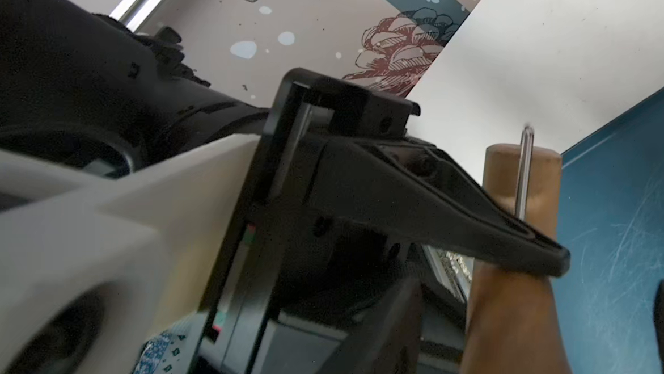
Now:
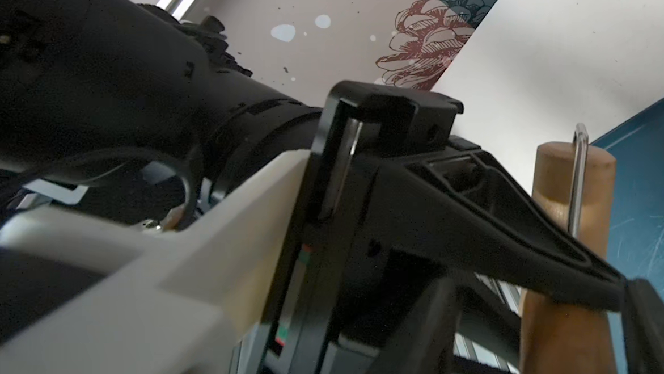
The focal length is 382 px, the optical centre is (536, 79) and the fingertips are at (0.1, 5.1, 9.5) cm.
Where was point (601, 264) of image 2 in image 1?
[544, 239]
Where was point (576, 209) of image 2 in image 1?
[522, 197]
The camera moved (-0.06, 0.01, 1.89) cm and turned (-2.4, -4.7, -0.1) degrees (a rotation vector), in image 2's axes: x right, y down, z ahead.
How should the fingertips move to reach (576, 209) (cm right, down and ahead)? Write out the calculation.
In image 1: (522, 197)
Lens distortion: small, but non-square pixels can throw off triangulation
Depth ≈ 13.8 cm
Right of the camera ≈ 1.4 cm
Down from the camera ≈ 4.4 cm
From the fingertips = (right, down, depth) − fingertips = (1.4, 4.4, 13.8) − (0.1, 5.1, 9.5) = (1.3, -0.7, 4.3) cm
Between the fingers? no
